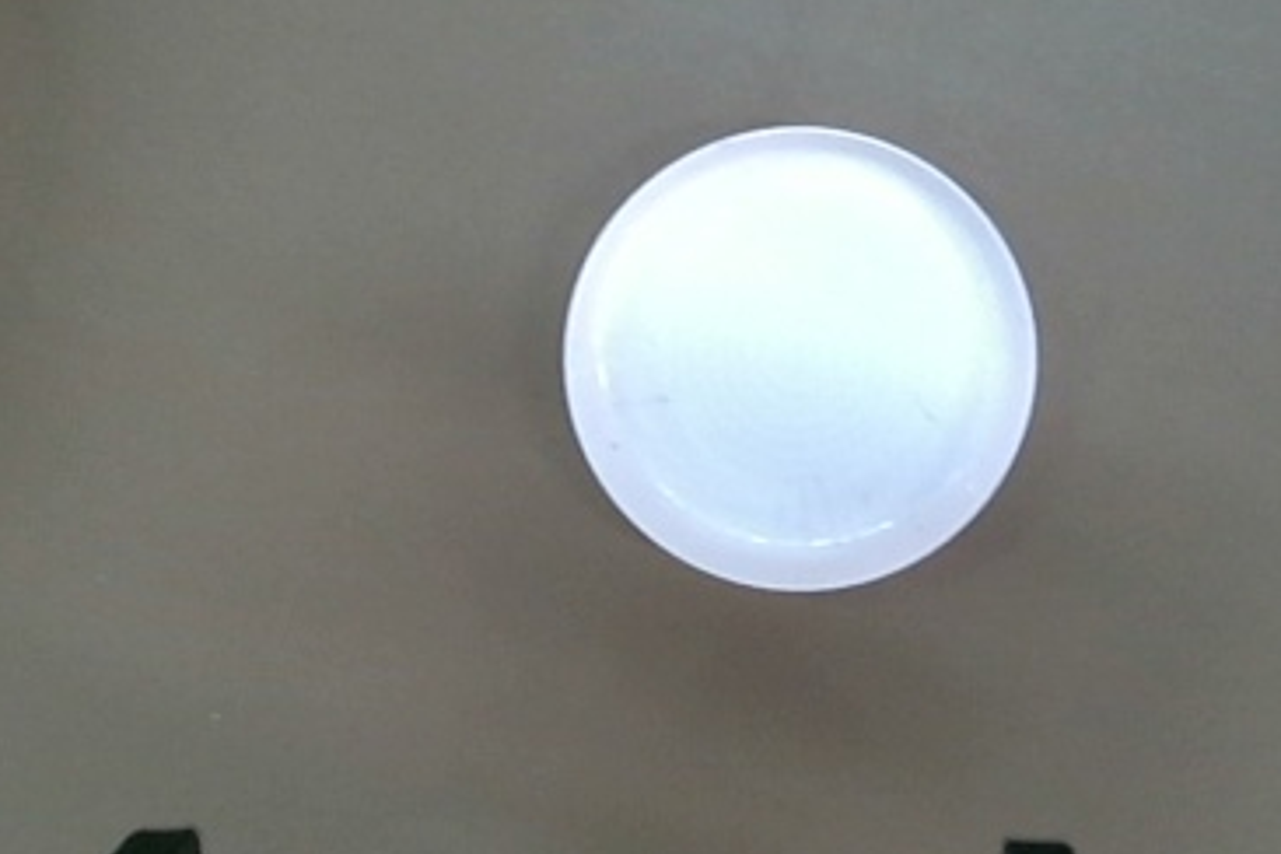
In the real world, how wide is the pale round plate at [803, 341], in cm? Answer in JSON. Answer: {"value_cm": 18.7}
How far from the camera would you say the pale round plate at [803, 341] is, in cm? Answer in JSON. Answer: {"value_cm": 54.9}
